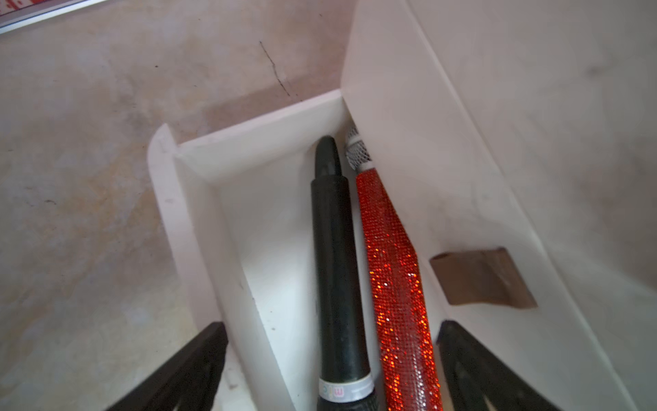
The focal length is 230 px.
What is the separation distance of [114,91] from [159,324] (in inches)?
7.75

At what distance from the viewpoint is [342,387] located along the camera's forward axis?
0.146 m

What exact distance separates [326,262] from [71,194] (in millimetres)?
216

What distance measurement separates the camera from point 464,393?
0.081 metres

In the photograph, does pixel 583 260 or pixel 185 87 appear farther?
pixel 185 87

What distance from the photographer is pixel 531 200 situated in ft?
0.219

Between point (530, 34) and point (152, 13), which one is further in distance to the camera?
point (152, 13)

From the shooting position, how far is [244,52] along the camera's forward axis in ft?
0.772

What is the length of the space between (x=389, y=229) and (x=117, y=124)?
249 millimetres

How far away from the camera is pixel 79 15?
220mm

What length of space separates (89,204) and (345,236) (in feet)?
0.691

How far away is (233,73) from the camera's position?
0.229 m

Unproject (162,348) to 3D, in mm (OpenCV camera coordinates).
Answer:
(-130, 104, 175)

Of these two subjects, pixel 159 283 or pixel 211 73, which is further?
pixel 211 73

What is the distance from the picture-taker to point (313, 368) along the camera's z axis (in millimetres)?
185

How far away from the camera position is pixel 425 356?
159 millimetres

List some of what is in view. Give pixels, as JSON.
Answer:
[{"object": "open drawer", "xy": [263, 142]}]

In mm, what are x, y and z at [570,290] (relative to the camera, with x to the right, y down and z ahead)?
(67, 23, 65)
